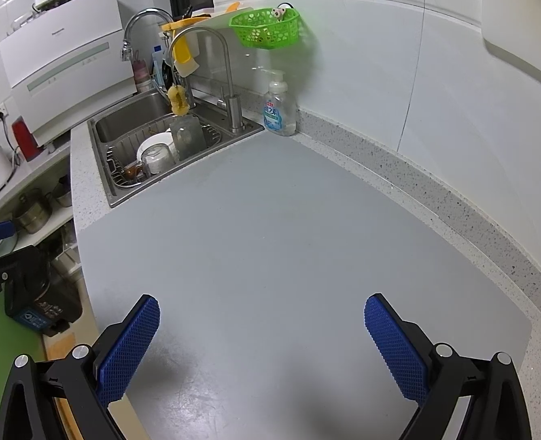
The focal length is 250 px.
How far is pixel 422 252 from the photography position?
331mm

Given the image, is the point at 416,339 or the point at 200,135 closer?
the point at 416,339

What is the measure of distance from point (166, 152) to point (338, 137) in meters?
0.394

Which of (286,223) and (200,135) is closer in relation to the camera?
(286,223)

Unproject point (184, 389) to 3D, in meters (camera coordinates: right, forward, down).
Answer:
(-0.096, 0.219, 0.191)

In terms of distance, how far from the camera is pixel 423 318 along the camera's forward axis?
10.31 inches

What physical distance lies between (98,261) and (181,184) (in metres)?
0.214

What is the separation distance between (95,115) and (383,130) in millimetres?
1153

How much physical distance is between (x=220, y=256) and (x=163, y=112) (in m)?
0.942

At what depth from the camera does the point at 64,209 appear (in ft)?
3.438

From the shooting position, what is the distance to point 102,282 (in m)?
0.312

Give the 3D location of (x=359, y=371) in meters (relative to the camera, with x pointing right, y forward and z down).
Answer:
(0.102, 0.229, 0.170)

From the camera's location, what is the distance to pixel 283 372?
0.236 metres

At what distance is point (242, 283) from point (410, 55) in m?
0.424

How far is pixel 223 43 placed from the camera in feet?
1.405

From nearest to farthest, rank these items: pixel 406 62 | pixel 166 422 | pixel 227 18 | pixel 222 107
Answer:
pixel 166 422 < pixel 406 62 < pixel 227 18 < pixel 222 107

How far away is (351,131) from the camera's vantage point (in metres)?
0.452

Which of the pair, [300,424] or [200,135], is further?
[200,135]

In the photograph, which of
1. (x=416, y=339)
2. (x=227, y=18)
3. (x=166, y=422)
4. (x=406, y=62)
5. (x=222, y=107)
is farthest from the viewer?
(x=222, y=107)

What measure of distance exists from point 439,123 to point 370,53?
0.164m

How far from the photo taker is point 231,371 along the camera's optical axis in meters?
0.237

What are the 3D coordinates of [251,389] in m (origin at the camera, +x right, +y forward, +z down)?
(-0.020, 0.223, 0.183)

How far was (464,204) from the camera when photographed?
32.0 centimetres
